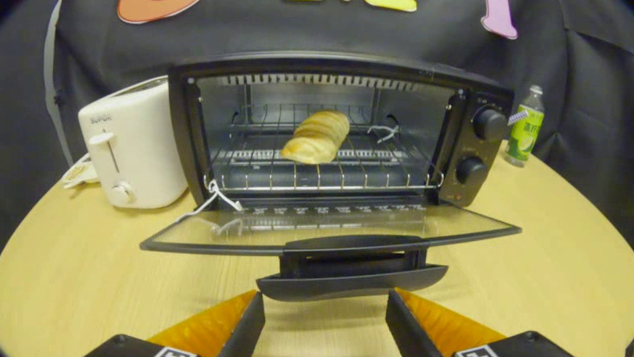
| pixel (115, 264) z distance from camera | 204 mm |
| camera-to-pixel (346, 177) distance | 293 mm |
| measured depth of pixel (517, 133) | 420 mm |
